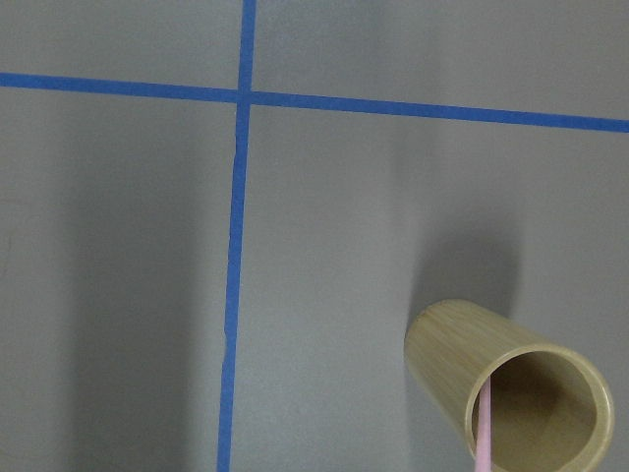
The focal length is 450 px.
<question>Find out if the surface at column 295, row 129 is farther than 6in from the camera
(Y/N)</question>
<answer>Y.</answer>
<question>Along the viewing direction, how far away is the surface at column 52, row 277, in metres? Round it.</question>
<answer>0.34m.</answer>
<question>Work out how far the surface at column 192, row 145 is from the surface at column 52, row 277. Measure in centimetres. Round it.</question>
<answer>14cm.</answer>
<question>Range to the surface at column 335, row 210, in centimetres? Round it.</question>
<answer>35cm.</answer>
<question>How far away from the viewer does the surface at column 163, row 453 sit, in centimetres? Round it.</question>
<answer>35cm.</answer>
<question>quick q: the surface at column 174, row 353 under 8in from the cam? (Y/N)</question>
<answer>N.</answer>
